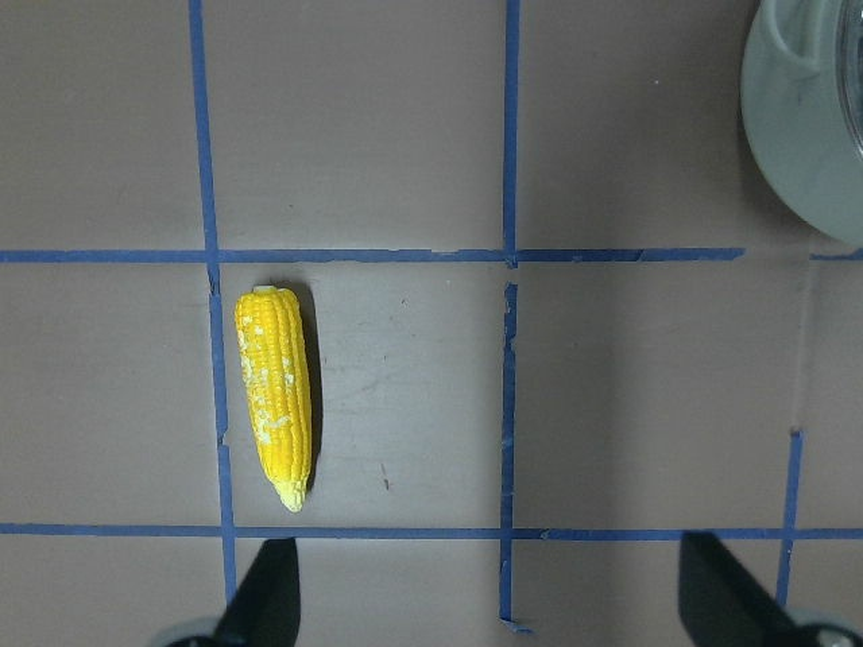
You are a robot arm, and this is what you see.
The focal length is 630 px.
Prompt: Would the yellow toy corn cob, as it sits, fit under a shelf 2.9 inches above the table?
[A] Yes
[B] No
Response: [A] Yes

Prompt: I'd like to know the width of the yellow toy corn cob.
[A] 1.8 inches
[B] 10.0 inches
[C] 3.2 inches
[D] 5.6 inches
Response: [A] 1.8 inches

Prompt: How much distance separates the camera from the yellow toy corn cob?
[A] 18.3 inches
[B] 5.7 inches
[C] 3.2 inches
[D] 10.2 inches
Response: [A] 18.3 inches

